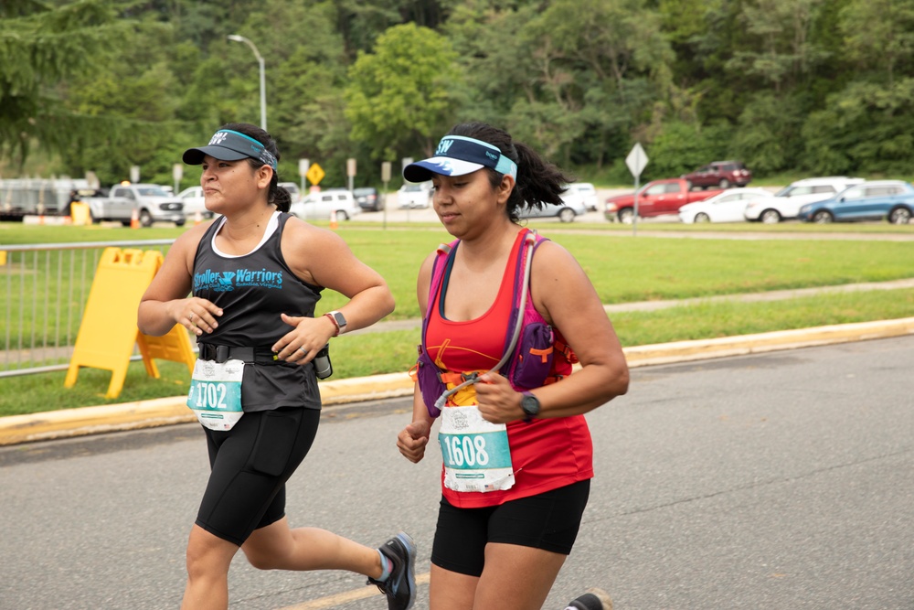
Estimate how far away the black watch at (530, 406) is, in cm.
268.4
